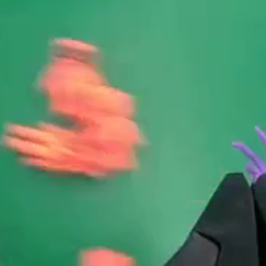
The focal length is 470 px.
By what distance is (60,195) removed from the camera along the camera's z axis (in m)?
0.216

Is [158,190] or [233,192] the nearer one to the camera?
[233,192]

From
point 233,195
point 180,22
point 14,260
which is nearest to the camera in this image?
point 233,195

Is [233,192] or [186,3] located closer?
[233,192]

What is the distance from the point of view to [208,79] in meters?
0.248

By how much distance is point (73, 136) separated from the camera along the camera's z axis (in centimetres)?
22.1

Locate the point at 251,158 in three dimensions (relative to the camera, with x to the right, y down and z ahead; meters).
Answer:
(0.061, 0.013, 0.235)

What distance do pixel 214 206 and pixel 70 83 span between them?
0.157 meters

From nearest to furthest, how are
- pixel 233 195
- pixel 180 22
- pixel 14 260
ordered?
pixel 233 195, pixel 14 260, pixel 180 22

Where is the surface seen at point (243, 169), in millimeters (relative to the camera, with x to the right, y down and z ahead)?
(57, 19, 232)

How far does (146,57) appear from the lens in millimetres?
247

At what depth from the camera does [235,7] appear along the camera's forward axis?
26.7 cm

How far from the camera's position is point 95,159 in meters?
0.220

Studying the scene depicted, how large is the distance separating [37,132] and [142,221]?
6.2cm

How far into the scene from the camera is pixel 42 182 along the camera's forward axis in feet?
0.711

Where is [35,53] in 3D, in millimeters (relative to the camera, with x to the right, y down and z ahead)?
(-47, -39, 237)

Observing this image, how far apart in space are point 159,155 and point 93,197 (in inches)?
1.47

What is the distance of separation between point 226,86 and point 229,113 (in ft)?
0.052

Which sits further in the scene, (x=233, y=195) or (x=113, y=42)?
(x=113, y=42)

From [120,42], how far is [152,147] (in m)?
0.060

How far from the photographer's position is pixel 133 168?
22.5cm

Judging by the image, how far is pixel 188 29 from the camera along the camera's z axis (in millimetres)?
258

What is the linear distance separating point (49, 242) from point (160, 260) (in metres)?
0.049
